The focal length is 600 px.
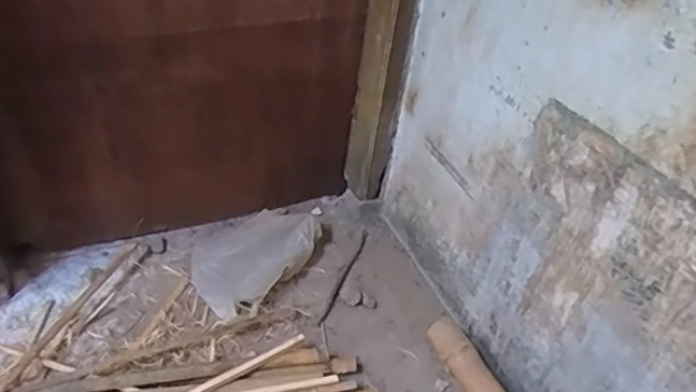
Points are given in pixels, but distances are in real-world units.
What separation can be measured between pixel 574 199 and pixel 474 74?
0.308 m

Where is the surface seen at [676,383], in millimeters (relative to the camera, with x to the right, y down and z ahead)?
(447, 255, 833)

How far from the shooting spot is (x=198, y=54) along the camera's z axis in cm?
121.7

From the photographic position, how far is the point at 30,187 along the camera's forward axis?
122.4 cm

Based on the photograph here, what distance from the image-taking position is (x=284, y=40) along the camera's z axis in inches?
50.58

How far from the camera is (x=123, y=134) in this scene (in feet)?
4.140

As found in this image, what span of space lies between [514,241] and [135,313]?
0.800 metres

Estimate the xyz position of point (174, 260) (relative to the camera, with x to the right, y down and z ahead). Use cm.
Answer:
(-41.0, 15.1, 140.6)

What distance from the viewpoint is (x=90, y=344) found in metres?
1.204

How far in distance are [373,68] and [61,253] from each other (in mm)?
842

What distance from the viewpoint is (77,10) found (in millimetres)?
1027

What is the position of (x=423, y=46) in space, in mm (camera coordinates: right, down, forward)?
(158, -314, 1256)

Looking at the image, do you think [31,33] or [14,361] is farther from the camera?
[14,361]

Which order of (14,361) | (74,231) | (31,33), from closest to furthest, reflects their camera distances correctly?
1. (31,33)
2. (14,361)
3. (74,231)

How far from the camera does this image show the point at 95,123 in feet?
3.987

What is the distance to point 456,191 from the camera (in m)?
1.249

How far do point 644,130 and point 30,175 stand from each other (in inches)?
43.96

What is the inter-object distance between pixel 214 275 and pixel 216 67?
442mm

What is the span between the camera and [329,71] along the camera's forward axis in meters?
1.381

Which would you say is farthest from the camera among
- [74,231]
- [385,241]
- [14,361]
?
[385,241]

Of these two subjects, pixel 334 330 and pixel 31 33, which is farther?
pixel 334 330

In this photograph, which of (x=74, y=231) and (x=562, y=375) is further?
(x=74, y=231)

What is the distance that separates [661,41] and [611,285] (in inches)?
14.17
